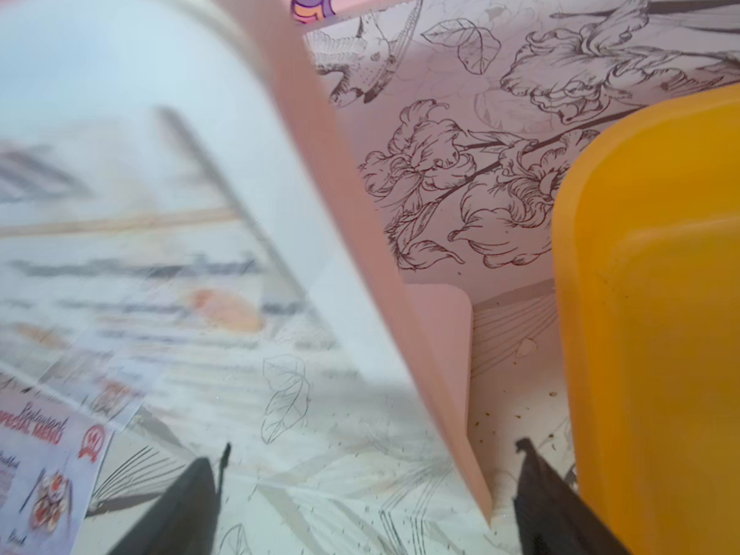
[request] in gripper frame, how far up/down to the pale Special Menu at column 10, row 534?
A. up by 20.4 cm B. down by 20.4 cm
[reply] B
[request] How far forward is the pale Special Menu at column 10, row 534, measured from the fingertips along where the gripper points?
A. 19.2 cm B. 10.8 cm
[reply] B
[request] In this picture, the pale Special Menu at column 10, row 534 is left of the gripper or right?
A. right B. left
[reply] B
